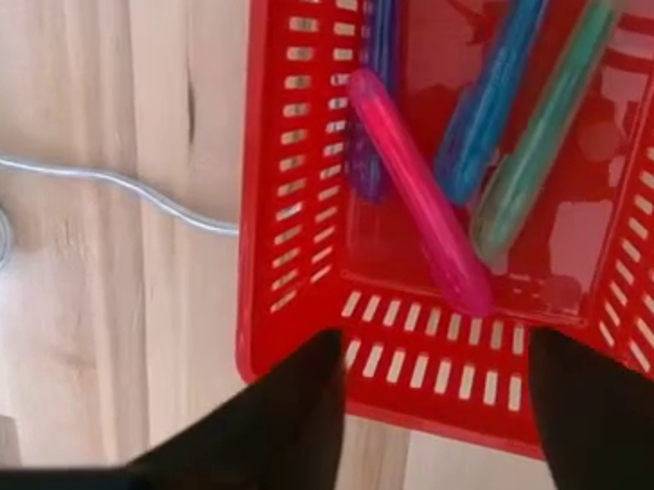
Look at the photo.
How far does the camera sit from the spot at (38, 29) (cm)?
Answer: 21.7
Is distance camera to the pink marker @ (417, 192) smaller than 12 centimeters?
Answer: no
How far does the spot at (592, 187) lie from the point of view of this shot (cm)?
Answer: 17.3
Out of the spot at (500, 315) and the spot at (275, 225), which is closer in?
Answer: spot at (275, 225)
